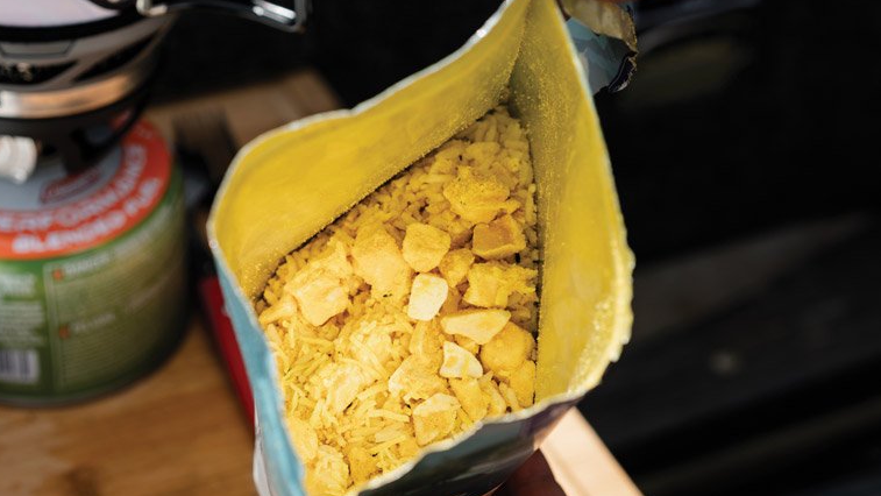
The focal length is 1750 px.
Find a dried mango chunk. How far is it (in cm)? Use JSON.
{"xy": [476, 324], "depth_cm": 47.7}
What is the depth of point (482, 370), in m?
0.478
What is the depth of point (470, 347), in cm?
48.0
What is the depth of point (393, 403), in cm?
46.9
